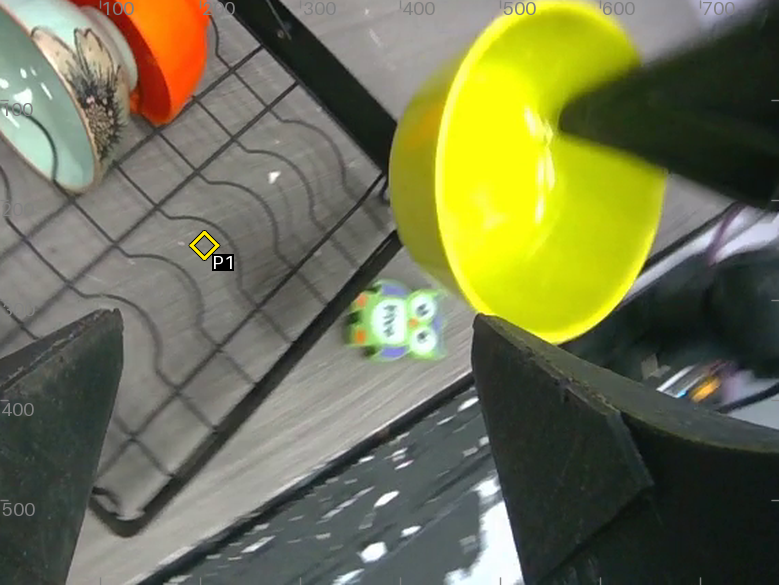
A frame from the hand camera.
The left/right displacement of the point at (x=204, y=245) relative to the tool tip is 0.065 metres to the left.
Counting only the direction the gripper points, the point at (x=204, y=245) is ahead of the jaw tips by 0.179 metres.
